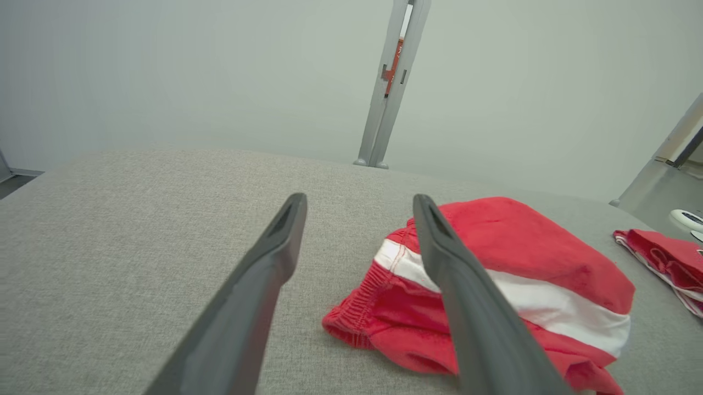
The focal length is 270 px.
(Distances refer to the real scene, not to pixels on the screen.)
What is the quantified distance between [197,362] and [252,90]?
704 millimetres

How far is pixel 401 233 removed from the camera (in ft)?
0.652

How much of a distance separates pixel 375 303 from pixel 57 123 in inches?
37.23

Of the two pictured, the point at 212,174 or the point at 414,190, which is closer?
the point at 212,174

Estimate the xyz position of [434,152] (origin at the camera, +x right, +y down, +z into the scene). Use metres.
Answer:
(0.245, -0.107, 0.799)

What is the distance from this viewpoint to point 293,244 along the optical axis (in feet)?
0.275

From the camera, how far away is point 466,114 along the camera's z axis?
74.3cm

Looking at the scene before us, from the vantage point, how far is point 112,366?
0.159 metres

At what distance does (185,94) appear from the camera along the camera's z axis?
0.649 metres

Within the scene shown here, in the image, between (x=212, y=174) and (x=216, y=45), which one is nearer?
(x=212, y=174)

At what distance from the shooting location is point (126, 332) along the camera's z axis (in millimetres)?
177

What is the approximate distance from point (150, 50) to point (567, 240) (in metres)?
0.820

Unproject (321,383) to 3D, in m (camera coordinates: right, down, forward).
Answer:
(-0.021, 0.132, 0.177)

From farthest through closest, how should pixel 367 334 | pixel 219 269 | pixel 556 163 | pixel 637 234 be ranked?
pixel 556 163, pixel 637 234, pixel 219 269, pixel 367 334

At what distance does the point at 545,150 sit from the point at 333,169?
0.756 m

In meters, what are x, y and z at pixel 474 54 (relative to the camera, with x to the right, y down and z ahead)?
(0.305, -0.335, 0.660)

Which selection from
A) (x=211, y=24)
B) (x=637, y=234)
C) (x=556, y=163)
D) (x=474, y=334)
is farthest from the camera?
(x=556, y=163)

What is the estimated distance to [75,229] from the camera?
23.9cm

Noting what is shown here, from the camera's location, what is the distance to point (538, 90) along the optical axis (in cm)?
72.3

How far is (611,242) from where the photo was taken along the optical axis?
41.4cm

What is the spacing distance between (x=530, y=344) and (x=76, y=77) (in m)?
0.938

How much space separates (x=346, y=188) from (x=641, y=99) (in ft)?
3.275

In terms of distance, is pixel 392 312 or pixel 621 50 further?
pixel 621 50
